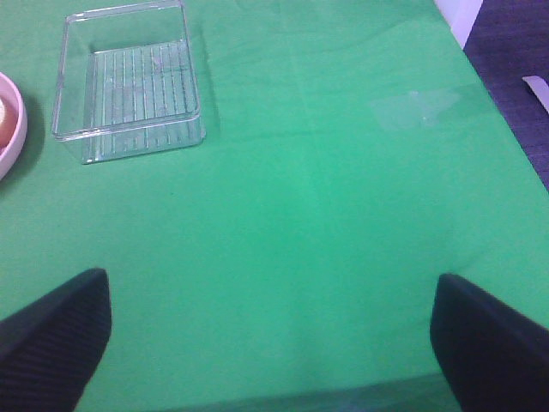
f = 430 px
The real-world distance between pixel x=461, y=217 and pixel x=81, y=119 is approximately 384 mm.
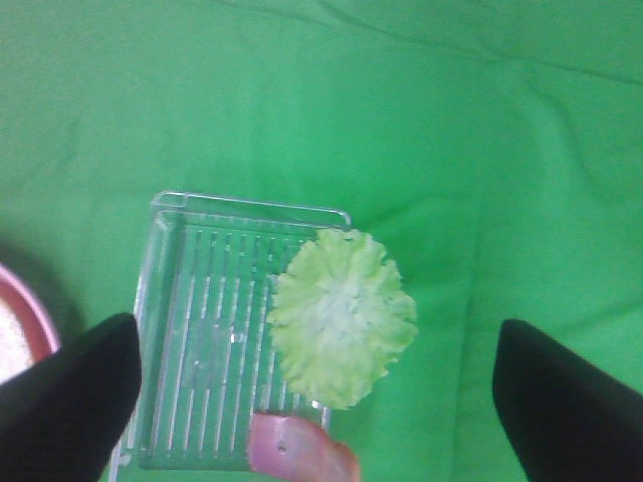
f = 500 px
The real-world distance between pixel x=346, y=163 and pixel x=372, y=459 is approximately 227 mm.
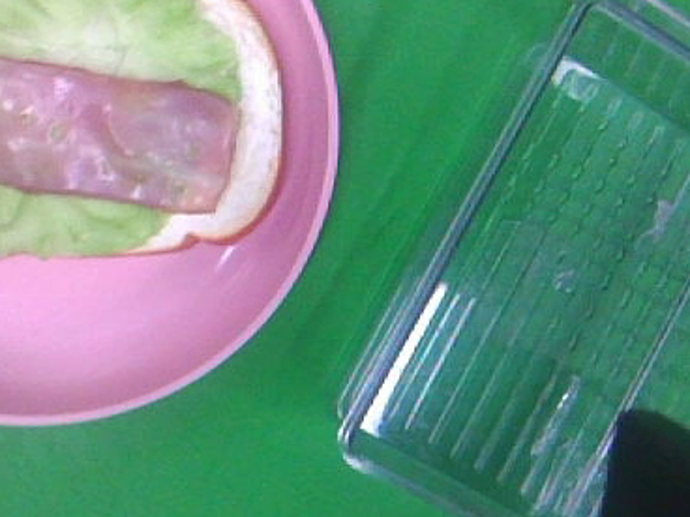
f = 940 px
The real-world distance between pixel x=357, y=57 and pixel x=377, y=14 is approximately 18 mm.
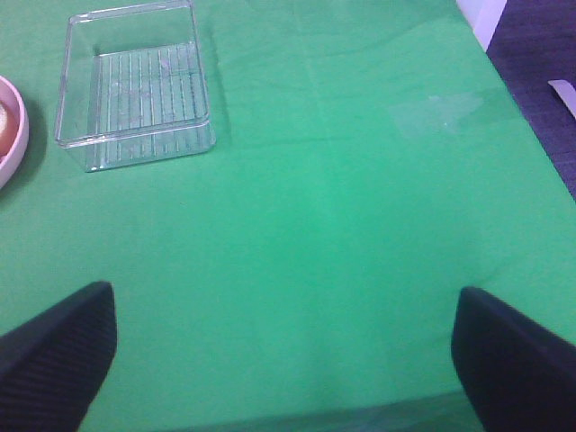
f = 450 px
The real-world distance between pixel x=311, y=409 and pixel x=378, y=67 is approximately 353 mm.
